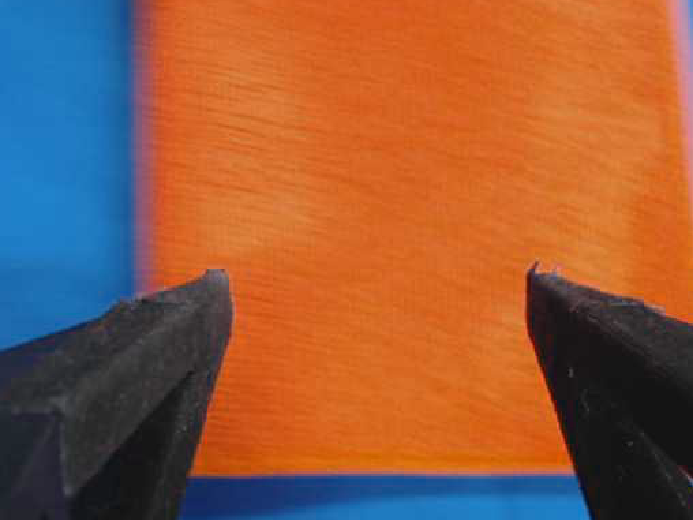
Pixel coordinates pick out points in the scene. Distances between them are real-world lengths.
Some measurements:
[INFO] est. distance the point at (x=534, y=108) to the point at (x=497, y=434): 9.0 cm
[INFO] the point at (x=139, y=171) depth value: 22.1 cm
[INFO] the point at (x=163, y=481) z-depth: 12.4 cm
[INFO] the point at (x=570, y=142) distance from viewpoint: 24.2 cm
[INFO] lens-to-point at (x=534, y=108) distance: 24.2 cm
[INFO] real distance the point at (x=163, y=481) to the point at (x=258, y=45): 13.9 cm
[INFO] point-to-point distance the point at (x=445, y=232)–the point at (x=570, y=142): 4.5 cm
